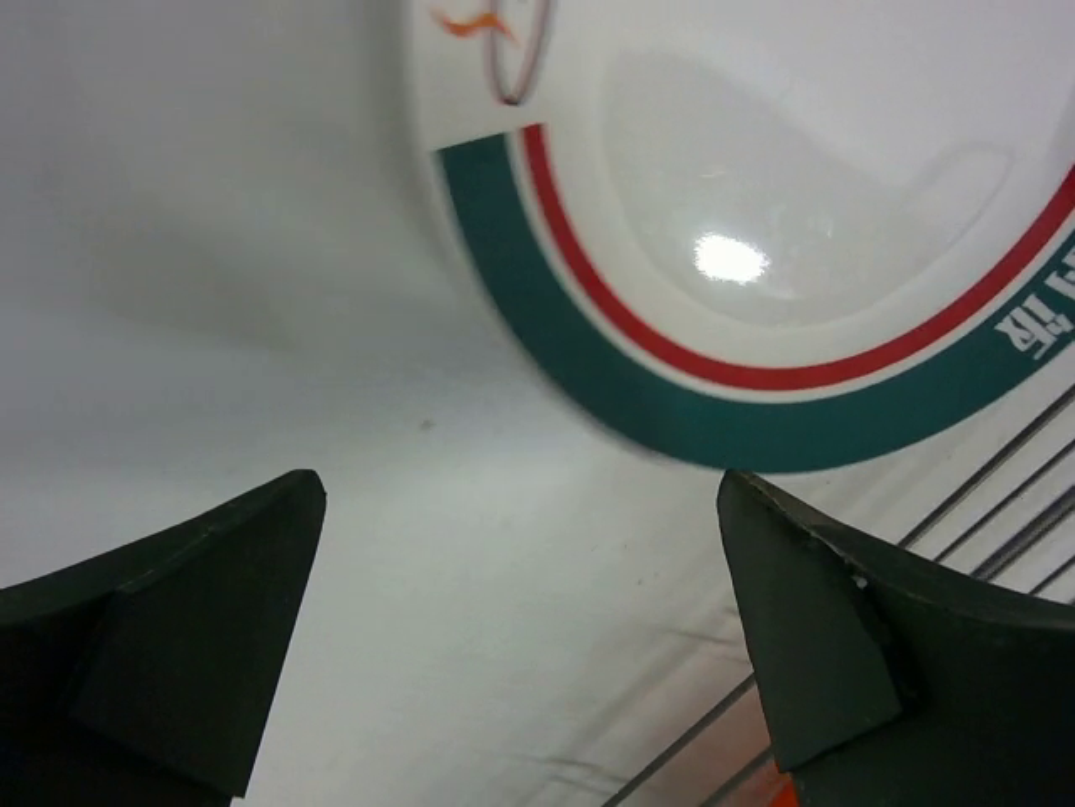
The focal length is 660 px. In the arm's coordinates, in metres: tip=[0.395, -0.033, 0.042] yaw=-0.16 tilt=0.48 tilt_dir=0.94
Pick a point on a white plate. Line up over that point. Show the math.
White plate: at (770, 227)
Going straight down, the gripper lands at: (486, 402)
Error right in the picture ≈ 0.073 m
Error up in the picture ≈ 0.048 m
Picture right, in the arm's axes = (cos(yaw), sin(yaw)) = (cos(-0.16), sin(-0.16)) = (0.987, -0.159)
Picture up, in the arm's axes = (-sin(yaw), cos(yaw)) = (0.159, 0.987)
Move = error right · picture right + error up · picture up = 0.073 · (0.987, -0.159) + 0.048 · (0.159, 0.987) = (0.080, 0.036) m
Goal = tip + move = (0.395, -0.033) + (0.080, 0.036) = (0.475, 0.003) m
Length of the move = √(0.080² + 0.036²) = 0.088 m
Lined up to begin with (within 0.02 m)? 0.088 ≥ 0.02, so no
